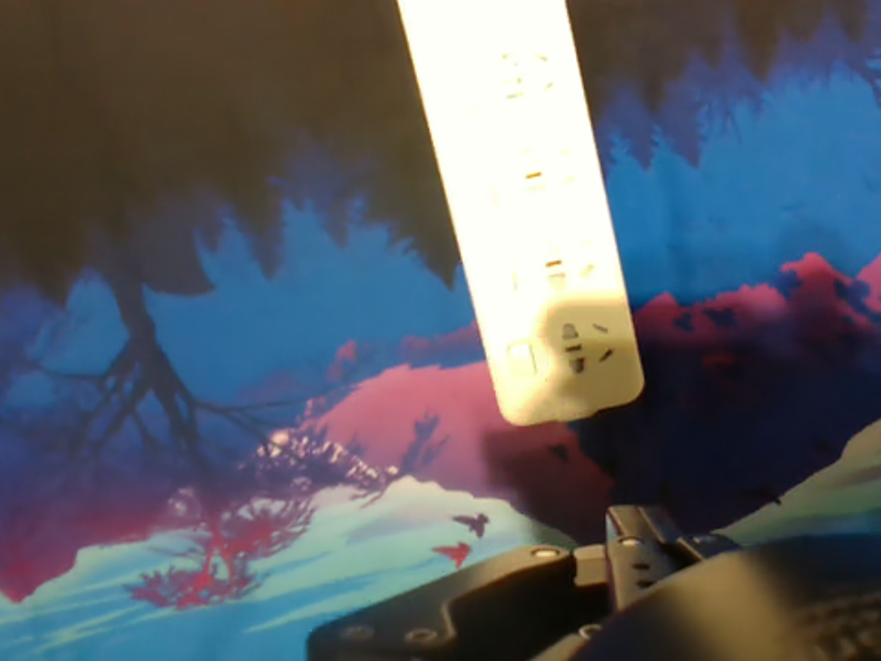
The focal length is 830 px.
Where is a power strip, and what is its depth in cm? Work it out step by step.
Pixel: (494, 56)
Edge pixels: (451, 219), (603, 181)
Apparent size = √((603 − 451)² + (219 − 181)²) = 157 px
Real size ≈ 7.2 cm
Depth = focal length × real size / apparent size = 830 × 7.2 / 157 = 38.1 cm
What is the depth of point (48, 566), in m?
0.45
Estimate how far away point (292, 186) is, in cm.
40.9
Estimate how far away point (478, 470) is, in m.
0.43
